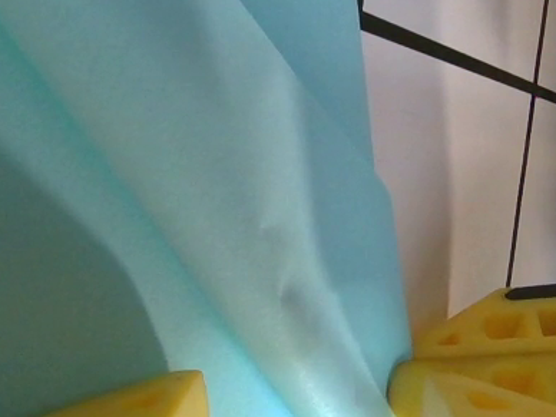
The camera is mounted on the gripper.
How far do you reckon the surface at <379, 35> is from the surface at <361, 122>? I need it in cm. Number only.
2
whats closer to the camera the paper at pixel <207, 176> or the surface at <361, 122>
paper at pixel <207, 176>
Camera-wise, the surface at <32, 113> or the surface at <467, 116>, which is closer?
surface at <32, 113>
In this picture, how far from the camera is the surface at <379, 35>? I need it in cm. Number only.
12
How far off is the surface at <439, 187> from the paper at pixel <207, 176>? I need it in cm. Number only.
8
